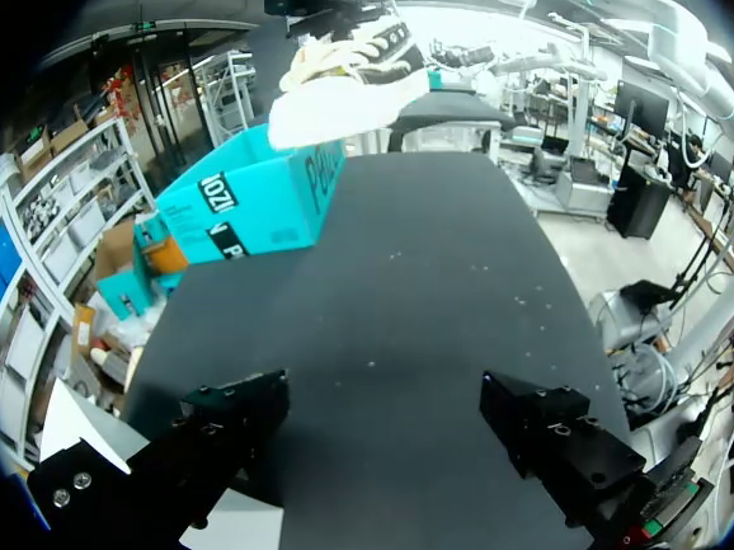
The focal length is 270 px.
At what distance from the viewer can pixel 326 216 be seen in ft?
1.630

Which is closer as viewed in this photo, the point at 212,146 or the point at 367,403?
the point at 367,403

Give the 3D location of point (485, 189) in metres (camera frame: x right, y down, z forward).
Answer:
(0.247, -0.181, 0.506)

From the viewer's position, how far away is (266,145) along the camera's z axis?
674mm

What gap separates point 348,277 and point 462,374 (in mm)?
200

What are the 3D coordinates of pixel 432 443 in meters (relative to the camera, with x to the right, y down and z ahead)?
(0.057, 0.153, 0.204)

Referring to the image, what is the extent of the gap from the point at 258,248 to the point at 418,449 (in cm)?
38.3

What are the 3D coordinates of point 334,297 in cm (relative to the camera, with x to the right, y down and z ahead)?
(-4.2, 3.0, 35.0)

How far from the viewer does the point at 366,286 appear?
1.169ft

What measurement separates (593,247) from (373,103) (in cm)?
190.9

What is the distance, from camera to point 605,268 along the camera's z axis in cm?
119.0

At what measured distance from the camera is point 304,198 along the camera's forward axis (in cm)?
38.4

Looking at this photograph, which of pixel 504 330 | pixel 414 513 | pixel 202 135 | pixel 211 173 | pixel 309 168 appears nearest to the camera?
pixel 414 513

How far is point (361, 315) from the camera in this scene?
32.3 centimetres

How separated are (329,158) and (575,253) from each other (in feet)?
5.237

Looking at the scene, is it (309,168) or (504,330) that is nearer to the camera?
(504,330)

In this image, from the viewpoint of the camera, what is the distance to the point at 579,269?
3.986ft

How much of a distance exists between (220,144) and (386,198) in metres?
3.856

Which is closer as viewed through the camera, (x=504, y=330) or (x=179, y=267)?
(x=504, y=330)

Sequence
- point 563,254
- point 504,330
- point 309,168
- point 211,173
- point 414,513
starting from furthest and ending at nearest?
point 563,254, point 211,173, point 309,168, point 504,330, point 414,513

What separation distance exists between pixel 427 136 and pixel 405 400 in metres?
3.276

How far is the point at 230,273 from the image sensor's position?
0.421m

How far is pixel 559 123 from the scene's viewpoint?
259.6 centimetres
